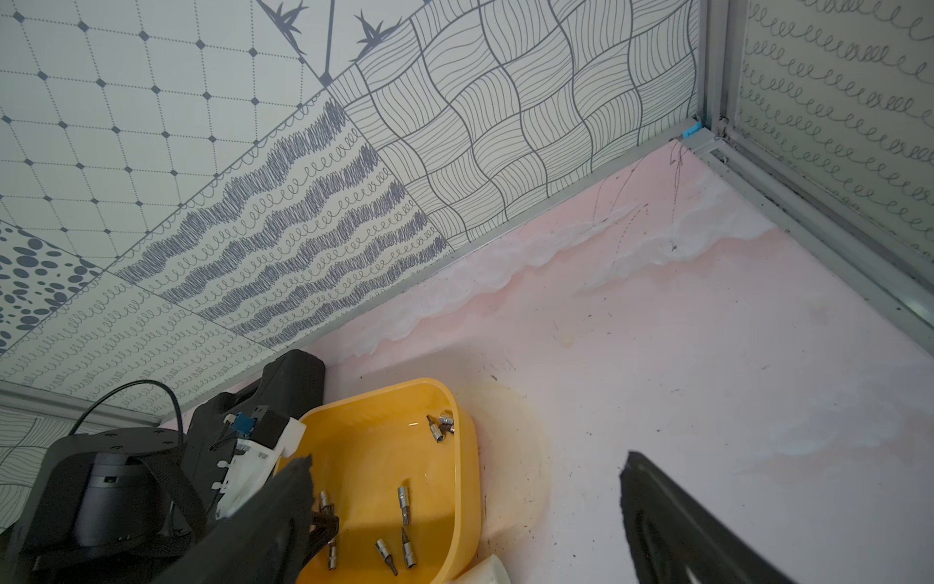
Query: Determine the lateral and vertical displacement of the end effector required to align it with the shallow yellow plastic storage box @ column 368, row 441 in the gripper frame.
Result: left 0.121 m; down 0.257 m
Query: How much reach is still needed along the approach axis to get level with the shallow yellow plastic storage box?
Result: around 0.221 m
